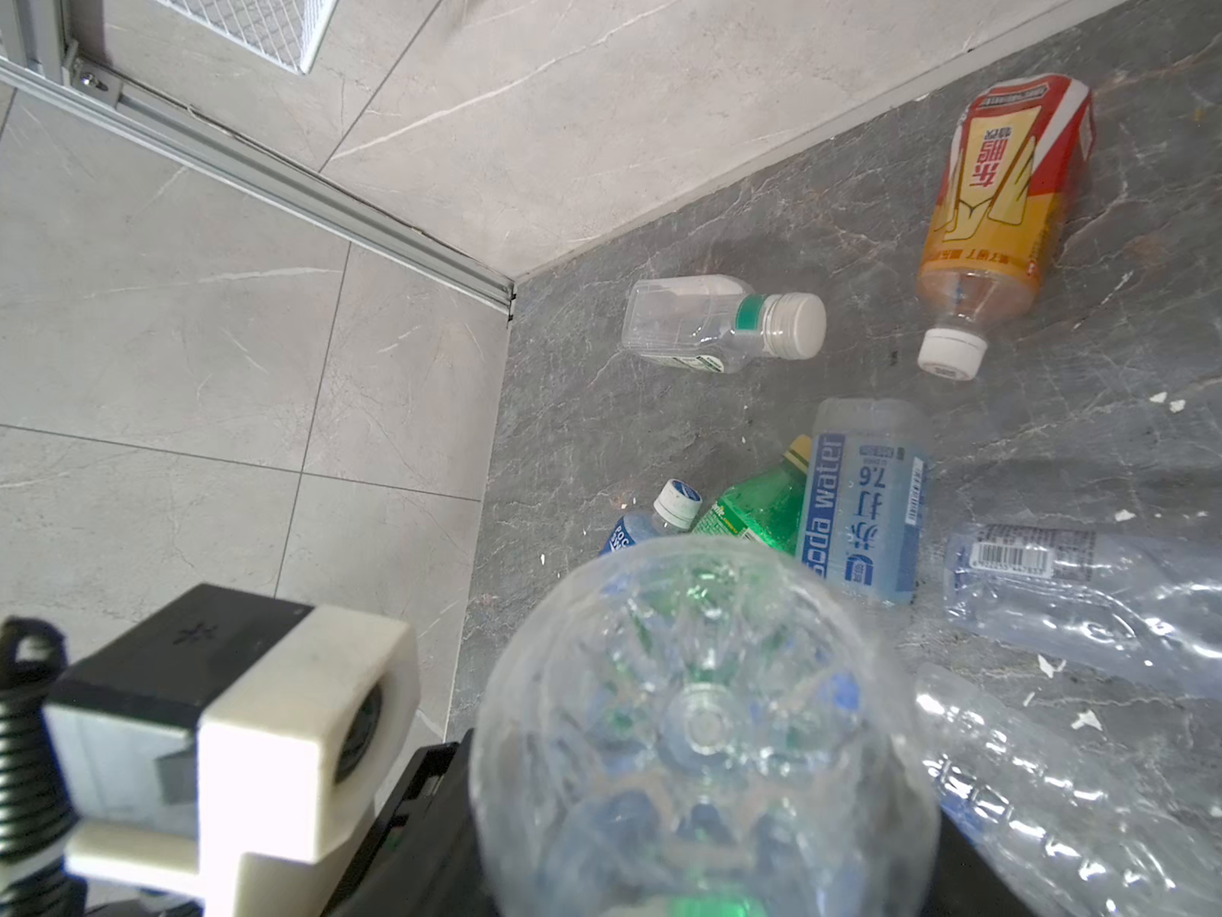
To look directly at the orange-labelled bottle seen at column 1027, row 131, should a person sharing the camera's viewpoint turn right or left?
Right
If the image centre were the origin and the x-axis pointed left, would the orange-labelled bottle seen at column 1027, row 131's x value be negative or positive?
Negative
